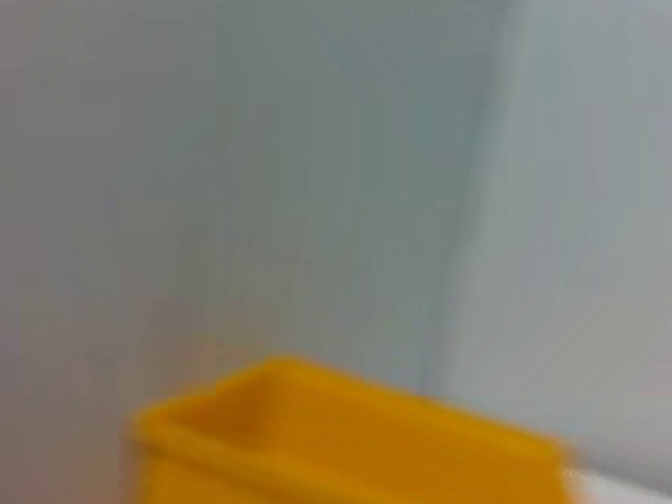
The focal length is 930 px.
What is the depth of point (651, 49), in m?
0.753
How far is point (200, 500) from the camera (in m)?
0.460
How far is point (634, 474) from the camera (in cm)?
78.6
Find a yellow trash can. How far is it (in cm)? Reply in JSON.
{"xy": [344, 468], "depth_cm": 55.6}
